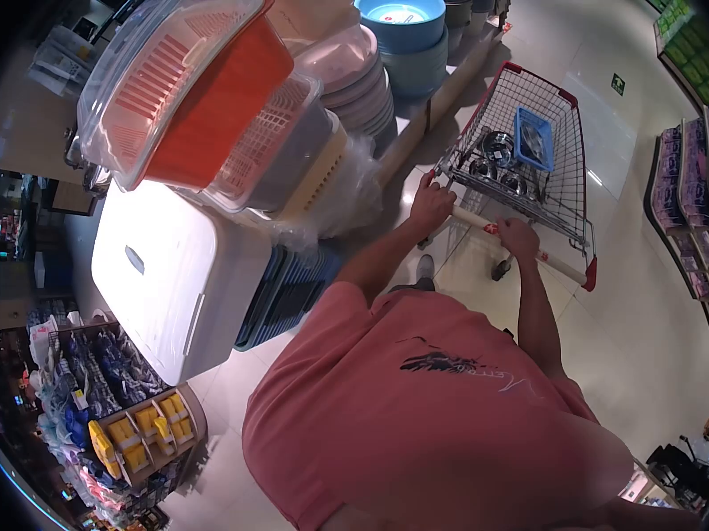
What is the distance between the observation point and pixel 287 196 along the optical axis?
0.618 metres

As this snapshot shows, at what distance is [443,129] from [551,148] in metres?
0.750

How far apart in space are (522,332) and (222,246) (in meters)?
0.598

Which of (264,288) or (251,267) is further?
(264,288)

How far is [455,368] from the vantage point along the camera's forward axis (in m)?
0.300

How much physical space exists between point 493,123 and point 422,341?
3.720 ft

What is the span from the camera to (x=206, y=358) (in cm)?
60.2

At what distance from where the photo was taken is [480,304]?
1412mm

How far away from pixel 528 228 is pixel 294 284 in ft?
2.300

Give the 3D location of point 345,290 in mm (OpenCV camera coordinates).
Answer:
(-12, 36, 386)

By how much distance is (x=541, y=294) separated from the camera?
0.430m

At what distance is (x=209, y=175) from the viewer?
1.181 feet

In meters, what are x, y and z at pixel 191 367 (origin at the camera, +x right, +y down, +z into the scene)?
(-0.398, 0.243, 0.539)

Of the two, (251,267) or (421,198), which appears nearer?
(421,198)

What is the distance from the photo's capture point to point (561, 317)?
4.231 ft

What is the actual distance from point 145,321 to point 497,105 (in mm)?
1555

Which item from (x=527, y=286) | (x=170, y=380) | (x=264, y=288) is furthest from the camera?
(x=264, y=288)

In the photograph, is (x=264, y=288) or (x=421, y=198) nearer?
(x=421, y=198)

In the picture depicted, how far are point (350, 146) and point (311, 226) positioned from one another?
0.258m

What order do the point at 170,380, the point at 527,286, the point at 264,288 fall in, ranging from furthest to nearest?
the point at 264,288 → the point at 170,380 → the point at 527,286

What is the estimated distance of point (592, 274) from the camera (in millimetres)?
490

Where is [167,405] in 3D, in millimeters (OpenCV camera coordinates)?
(-1530, 1109, 1589)

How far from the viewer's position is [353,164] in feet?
2.498
